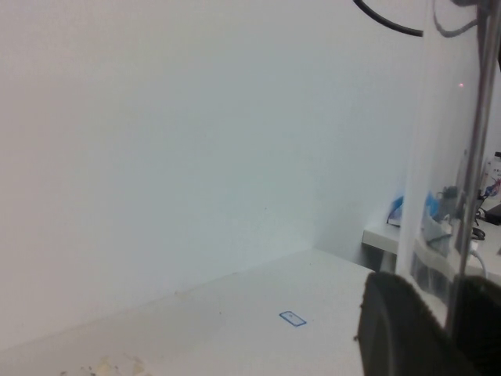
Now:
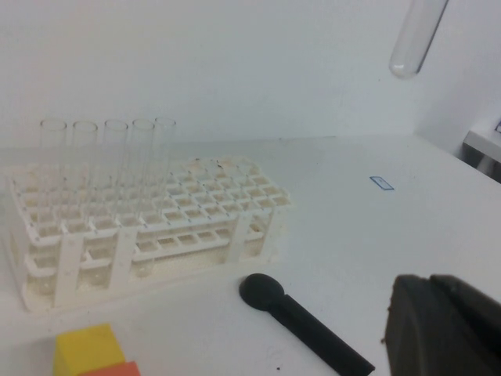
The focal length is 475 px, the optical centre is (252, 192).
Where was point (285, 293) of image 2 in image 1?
out of view
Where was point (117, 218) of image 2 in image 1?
out of view
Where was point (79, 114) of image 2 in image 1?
out of view
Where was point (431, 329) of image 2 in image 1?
on the gripper
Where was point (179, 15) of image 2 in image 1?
out of view
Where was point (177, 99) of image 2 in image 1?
out of view
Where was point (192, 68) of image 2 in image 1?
out of view
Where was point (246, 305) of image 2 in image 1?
out of view
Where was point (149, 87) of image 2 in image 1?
out of view
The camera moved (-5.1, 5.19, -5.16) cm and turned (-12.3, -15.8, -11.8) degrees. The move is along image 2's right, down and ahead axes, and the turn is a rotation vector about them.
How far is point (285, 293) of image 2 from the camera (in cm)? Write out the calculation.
In image 1: out of view, so can't triangulate
Estimated depth ≈ 47.0 cm
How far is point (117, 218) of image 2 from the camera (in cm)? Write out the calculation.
In image 1: out of view, so can't triangulate
Estimated depth ≈ 41.9 cm
